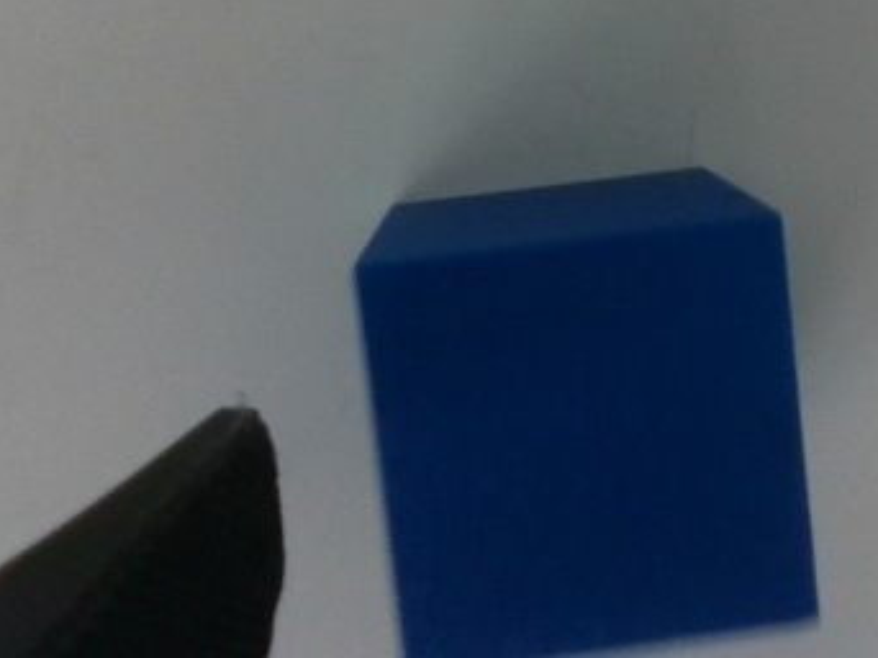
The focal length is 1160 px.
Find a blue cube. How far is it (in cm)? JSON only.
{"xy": [578, 320], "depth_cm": 12.3}
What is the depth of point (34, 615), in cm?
7.9
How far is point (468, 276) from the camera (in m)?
0.122
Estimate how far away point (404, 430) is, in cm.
12.3
